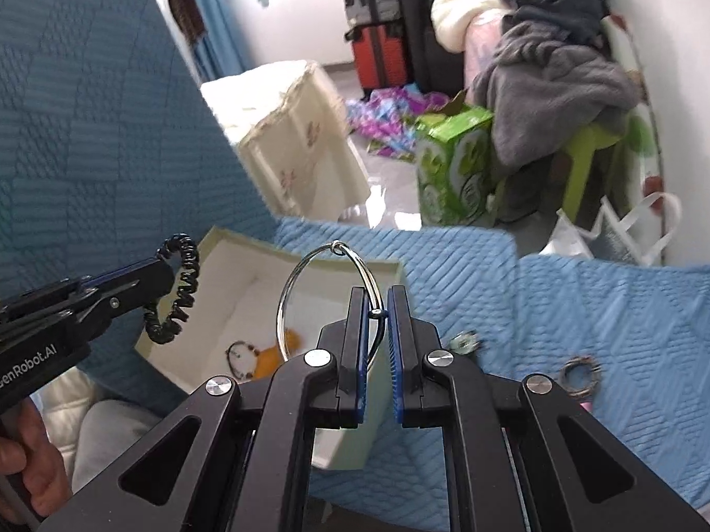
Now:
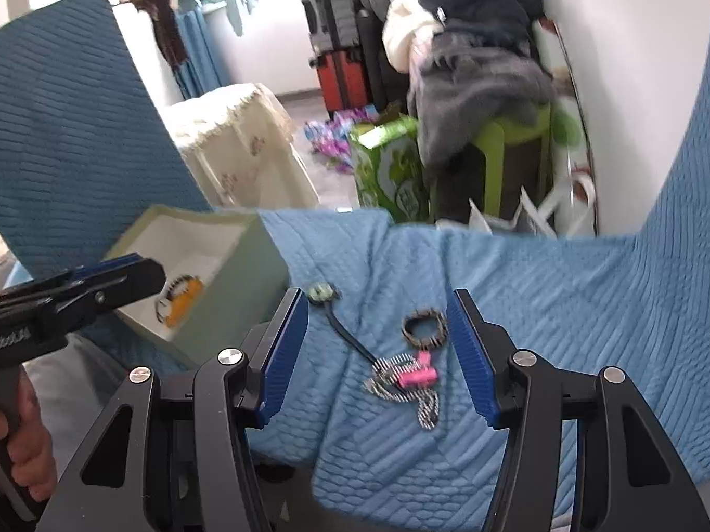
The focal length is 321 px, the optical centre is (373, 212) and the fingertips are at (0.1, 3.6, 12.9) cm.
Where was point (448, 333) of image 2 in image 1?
[598, 379]
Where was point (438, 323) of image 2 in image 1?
[588, 370]
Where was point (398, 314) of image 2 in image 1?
[550, 363]
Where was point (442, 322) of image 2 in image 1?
[594, 369]
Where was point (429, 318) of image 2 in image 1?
[579, 365]
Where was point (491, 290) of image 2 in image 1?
[624, 328]
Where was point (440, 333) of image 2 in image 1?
[591, 379]
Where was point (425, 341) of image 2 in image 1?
[584, 392]
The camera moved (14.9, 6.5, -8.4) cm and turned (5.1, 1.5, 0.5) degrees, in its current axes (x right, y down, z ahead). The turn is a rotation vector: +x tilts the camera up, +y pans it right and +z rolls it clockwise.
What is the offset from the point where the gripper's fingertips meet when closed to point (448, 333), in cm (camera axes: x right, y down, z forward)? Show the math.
Match in image 1: (598, 379)
Lens distortion: too large to triangulate
Estimated depth: about 30.7 cm
Right of the camera: about 7.7 cm
Down from the camera: about 12.5 cm
From the fingertips = (right, down, depth) - fingertips = (7.7, 12.5, 30.7) - (0.1, 3.6, 12.9) = (7.6, 8.9, 17.8) cm
If I closed now, would that point be between the fingertips? no
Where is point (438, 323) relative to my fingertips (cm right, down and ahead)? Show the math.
Match in image 1: (588, 370)
Lens distortion: too large to triangulate
Estimated depth: about 31.7 cm
Right of the camera: about 6.8 cm
Down from the camera: about 11.6 cm
From the fingertips = (right, down, depth) - fingertips = (6.8, 11.6, 31.7) - (0.1, 3.6, 12.9) = (6.7, 8.0, 18.8) cm
If I closed now, would that point be between the fingertips? no
